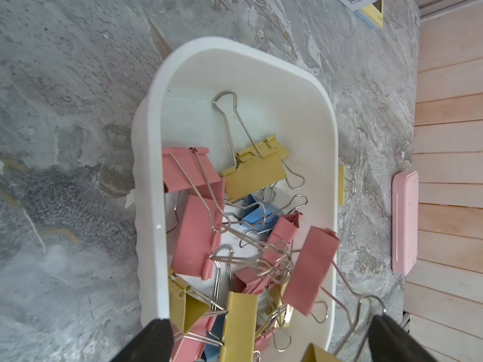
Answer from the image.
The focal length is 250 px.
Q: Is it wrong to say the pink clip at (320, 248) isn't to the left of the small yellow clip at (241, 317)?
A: no
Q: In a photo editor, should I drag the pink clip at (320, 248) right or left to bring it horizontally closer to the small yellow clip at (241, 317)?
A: left
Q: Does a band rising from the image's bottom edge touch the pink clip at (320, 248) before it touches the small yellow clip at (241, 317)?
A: no
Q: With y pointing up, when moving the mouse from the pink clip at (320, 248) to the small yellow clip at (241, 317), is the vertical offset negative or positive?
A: negative
